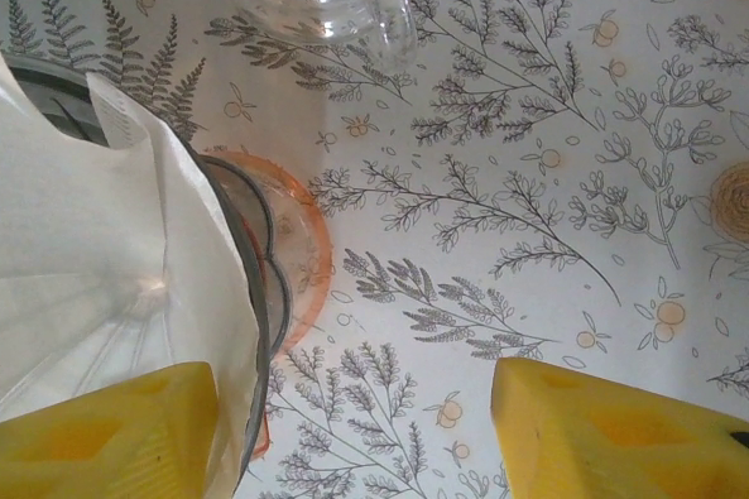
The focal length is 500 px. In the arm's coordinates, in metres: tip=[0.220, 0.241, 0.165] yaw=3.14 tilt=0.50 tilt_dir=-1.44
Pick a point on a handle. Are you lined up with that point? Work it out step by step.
Handle: at (393, 38)
Going straight down, the gripper lands at: (373, 285)
Error right in the image: about 0.012 m
Error up in the image: about 0.123 m
Image right, in the arm's axes = (cos(yaw), sin(yaw)) = (cos(3.14), sin(3.14)) = (-1.000, 0.002)
Image up, in the arm's axes = (-sin(yaw), cos(yaw)) = (-0.002, -1.000)
Move = error right * image right + error up * image up = 0.012 * (-1.000, 0.002) + 0.123 * (-0.002, -1.000) = (-0.012, -0.123) m
Target = tip + move = (0.220, 0.241) + (-0.012, -0.123) = (0.208, 0.118) m
Distance to move = sqrt((-0.012)^2 + (-0.123)^2) = 0.124 m
Lined up (within 0.02 m)? 0.124 >= 0.02, so no
